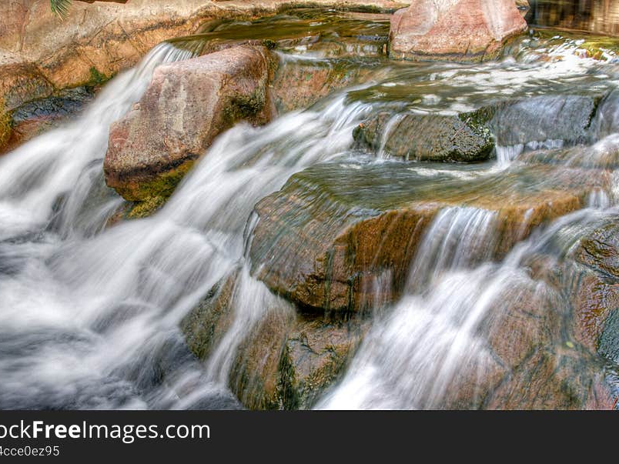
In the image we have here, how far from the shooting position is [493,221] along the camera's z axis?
12.6 ft

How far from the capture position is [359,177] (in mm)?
4546

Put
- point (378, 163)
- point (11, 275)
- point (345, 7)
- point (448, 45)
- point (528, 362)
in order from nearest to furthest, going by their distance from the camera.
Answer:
point (528, 362)
point (378, 163)
point (11, 275)
point (448, 45)
point (345, 7)

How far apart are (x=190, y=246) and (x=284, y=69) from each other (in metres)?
2.76

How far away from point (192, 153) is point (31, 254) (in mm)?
1897

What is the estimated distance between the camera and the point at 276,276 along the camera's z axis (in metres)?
3.93

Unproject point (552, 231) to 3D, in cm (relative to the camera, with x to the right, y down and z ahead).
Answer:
(145, 0, 383)

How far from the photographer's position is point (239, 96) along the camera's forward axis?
6252 millimetres

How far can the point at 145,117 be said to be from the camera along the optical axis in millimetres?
6077

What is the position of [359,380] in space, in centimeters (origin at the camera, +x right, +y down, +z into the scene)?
(29, 85, 368)

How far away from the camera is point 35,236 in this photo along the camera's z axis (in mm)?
6621

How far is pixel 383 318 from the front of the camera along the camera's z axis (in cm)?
388

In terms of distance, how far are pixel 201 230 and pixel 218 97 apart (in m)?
1.47

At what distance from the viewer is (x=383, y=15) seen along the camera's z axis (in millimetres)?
10198

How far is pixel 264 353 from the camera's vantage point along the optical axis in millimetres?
3994

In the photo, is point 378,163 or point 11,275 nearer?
point 378,163

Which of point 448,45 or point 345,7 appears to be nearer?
point 448,45

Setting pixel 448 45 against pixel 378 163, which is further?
pixel 448 45

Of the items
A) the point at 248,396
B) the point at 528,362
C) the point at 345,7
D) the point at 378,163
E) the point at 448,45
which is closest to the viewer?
the point at 528,362

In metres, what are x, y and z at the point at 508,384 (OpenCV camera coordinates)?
(1.02, 0.78, 3.30)

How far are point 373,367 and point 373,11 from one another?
820cm

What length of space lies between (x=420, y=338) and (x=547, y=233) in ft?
3.24

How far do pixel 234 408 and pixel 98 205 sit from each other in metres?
3.36
